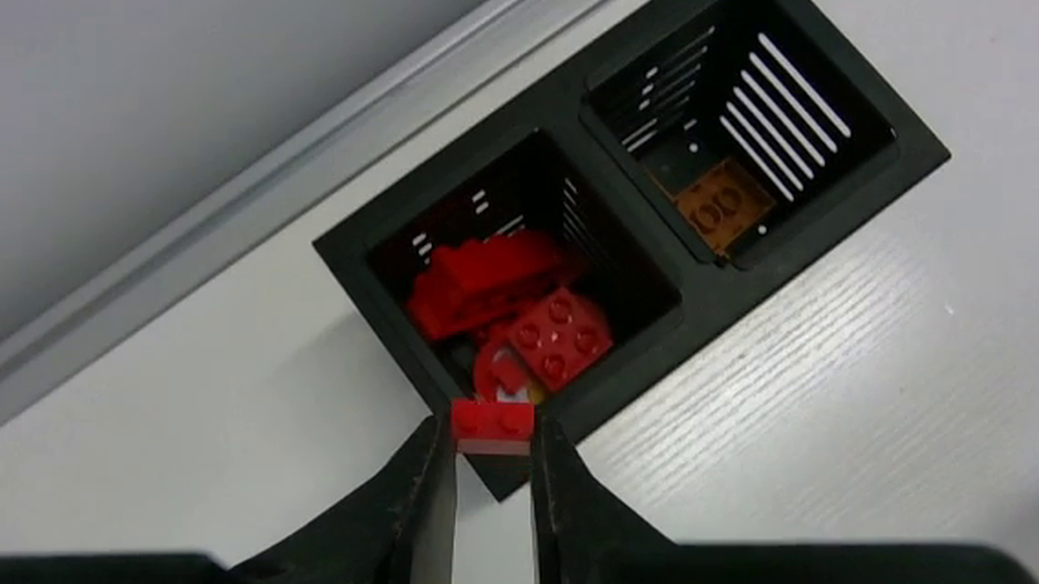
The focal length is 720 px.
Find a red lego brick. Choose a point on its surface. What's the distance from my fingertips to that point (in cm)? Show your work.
Where the fingertips would meet: at (493, 436), depth ≈ 14.9 cm
Red lego brick: at (562, 337), depth ≈ 29.0 cm
Forward = object depth - fingertip depth = 29.0 - 14.9 = 14.1 cm
Right of the fingertips ≈ 2.1 cm
Down from the fingertips ≈ -2.2 cm
Straight-line distance = √(forward² + right² + down²) = √(14.1² + 2.1² + (-2.2)²) = 14.4 cm
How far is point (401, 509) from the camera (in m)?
0.095
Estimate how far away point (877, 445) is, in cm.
34.5
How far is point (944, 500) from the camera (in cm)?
33.9
